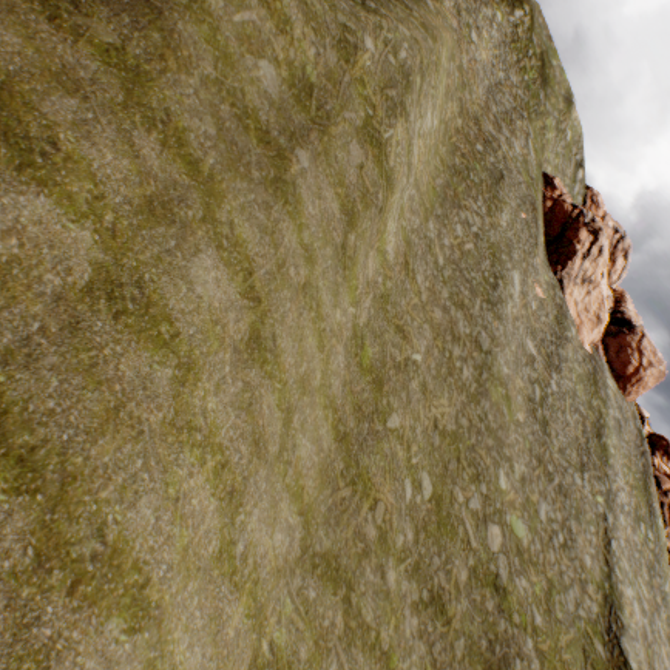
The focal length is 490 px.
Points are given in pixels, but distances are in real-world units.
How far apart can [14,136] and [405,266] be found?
1734cm

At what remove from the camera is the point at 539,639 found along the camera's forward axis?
2413 centimetres

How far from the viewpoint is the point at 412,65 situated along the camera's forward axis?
22.3 metres

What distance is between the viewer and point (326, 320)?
17.1 m

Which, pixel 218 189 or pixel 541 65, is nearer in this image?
pixel 218 189

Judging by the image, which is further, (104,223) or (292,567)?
(292,567)

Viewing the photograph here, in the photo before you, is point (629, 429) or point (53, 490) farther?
point (629, 429)

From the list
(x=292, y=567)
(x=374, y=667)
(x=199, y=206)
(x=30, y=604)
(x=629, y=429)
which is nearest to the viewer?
(x=30, y=604)

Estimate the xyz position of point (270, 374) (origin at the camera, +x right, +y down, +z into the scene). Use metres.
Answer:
(-1.66, 1.01, 13.52)

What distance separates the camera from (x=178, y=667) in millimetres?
9980

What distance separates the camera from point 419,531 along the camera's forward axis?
2065cm

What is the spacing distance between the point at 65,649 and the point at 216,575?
3.74 meters

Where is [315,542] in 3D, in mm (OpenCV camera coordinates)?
(-521, 6378, 15860)

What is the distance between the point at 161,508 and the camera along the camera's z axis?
987 cm

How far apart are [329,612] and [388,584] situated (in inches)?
136

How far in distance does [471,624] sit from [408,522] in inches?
218

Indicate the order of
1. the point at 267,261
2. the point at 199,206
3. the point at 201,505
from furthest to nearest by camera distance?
the point at 267,261 > the point at 199,206 > the point at 201,505

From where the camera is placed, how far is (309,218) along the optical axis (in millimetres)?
15910

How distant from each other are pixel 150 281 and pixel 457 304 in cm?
2041

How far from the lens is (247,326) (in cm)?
1300

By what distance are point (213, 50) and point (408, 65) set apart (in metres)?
11.6

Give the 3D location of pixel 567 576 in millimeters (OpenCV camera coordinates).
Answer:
(13345, 13690, 28148)

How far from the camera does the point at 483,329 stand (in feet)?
95.9
